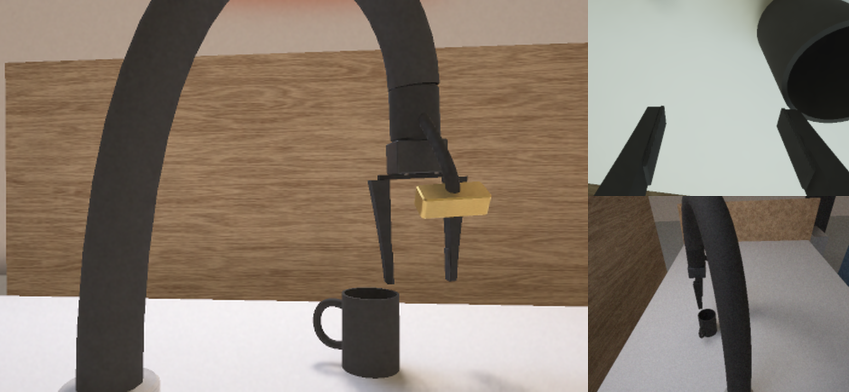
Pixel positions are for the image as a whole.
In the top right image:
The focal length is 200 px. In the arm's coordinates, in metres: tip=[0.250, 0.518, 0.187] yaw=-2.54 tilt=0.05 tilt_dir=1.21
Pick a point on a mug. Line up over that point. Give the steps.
Mug: pixel (837, 60)
Where the gripper would land: (720, 50)
Gap right in the image: about 0.090 m
Gap up in the image: about 0.010 m (measured in the arm's xy plane; from this camera angle, the point appears below the landing spot)
Image right, in the arm's axes = (cos(yaw), sin(yaw)) = (cos(-2.54), sin(-2.54)) = (-0.824, -0.566)
Image up, in the arm's axes = (-sin(yaw), cos(yaw)) = (0.566, -0.824)
Move = gap right * image right + gap up * image up = 0.090 * (-0.824, -0.566) + 0.010 * (0.566, -0.824) = (-0.068, -0.059) m
Target = tip + move = (0.250, 0.518) + (-0.068, -0.059) = (0.182, 0.459) m
Distance to move = sqrt((-0.068)^2 + (-0.059)^2) = 0.090 m
Lined up already (within 0.02 m)? 0.090 >= 0.02, so no
